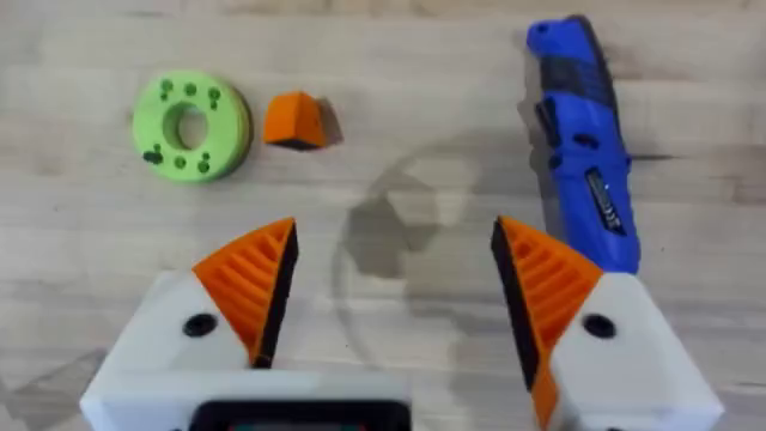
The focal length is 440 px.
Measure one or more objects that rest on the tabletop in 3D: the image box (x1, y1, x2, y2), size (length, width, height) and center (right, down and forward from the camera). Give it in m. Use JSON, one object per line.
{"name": "orange plastic block", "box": [263, 91, 327, 150], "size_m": [0.037, 0.026, 0.086], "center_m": [-0.058, -0.064, 0.309]}
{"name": "blue cordless screwdriver", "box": [527, 16, 640, 274], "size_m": [0.177, 0.050, 0.045], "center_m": [0.142, -0.049, 0.312]}
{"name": "green ring", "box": [133, 71, 250, 182], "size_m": [0.091, 0.083, 0.022], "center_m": [-0.148, -0.069, 0.349]}

